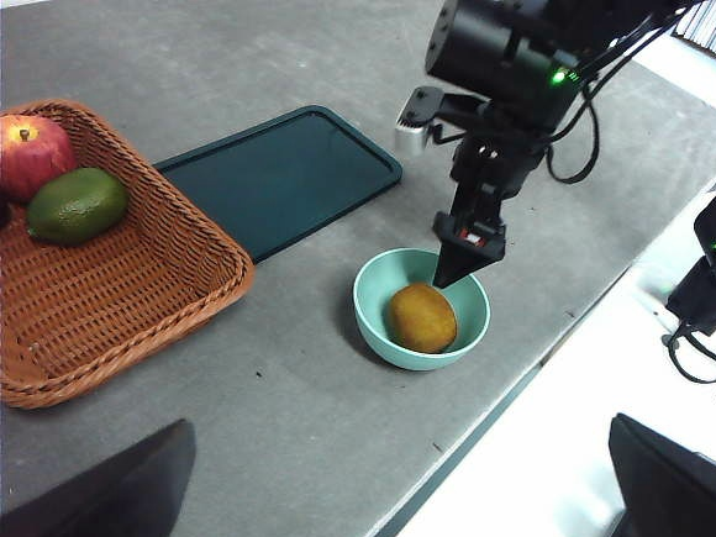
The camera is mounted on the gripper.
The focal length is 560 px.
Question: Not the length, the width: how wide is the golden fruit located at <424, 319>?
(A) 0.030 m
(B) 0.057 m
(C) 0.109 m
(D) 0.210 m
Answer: B

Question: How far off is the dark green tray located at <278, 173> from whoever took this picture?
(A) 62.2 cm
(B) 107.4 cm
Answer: A

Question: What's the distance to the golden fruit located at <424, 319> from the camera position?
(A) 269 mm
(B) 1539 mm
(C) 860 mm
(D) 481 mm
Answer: D

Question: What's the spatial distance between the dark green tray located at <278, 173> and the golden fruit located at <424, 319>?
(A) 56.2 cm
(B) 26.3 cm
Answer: B

